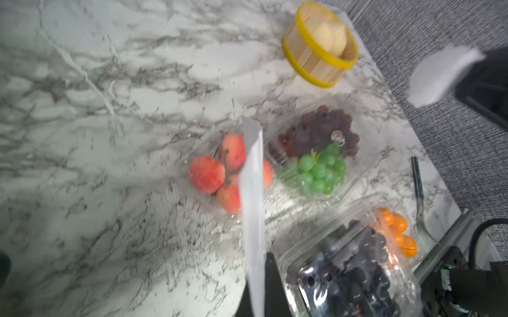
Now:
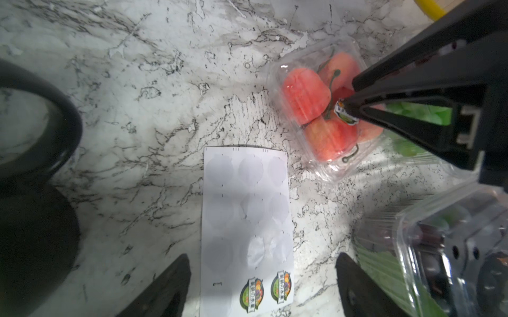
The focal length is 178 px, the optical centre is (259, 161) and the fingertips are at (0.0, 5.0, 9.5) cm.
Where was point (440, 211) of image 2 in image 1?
[315, 246]
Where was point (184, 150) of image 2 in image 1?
[109, 248]
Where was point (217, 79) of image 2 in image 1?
[137, 182]
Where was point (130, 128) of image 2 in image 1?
[59, 244]
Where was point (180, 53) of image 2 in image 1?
[104, 170]
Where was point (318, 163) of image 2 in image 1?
[232, 223]
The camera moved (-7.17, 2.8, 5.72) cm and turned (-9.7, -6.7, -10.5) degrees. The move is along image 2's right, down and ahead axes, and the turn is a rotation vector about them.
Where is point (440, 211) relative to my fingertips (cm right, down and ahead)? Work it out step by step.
In image 1: (315, 246)
Lens distortion: small
Corrected for the turn = (315, 246) rotated by (9.7, 6.7, 10.5) degrees = (320, 224)
Shift in x = 320 - 440 = -120 px
Pixels from centre = 320 - 259 = 61 px
Depth = (focal length · move right - pixels from centre · move ahead) / shift = (178 · (-7.17) - 61 · 5.72) / (-120) = (-1276.26 - 348.92) / (-120) = -1625.18 / (-120) = 13.5 cm
Right of the camera ≈ 13.8 cm
Down from the camera ≈ 3.6 cm
Offset = (right, down, depth) - fingertips = (13.8, 3.6, 13.5) - (0.0, 5.0, 9.5) = (13.8, -1.4, 4.0) cm
Between the fingers? no
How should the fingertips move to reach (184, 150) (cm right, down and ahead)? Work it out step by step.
In image 1: (109, 248)
Lens distortion: small
Corrected for the turn = (109, 248) rotated by (9.7, 6.7, 10.5) degrees = (139, 185)
Shift in x = 139 - 184 = -45 px
Pixels from centre = 139 - 259 = -120 px
Depth = (focal length · move right - pixels from centre · move ahead) / shift = (178 · (-7.17) - (-120) · 5.72) / (-45) = (-1276.26 - (-686.4)) / (-45) = -589.86 / (-45) = 13.1 cm
Right of the camera = (x - centre x) · depth / focal length = (184 - 259) · 13.1 / 178 = -5.5 cm
Down from the camera = (y - centre y) · depth / focal length = (150 - 161) · 13.1 / 178 = -0.8 cm
Offset = (right, down, depth) - fingertips = (-5.5, -0.8, 13.1) - (0.0, 5.0, 9.5) = (-5.5, -5.8, 3.6) cm
Between the fingers? no
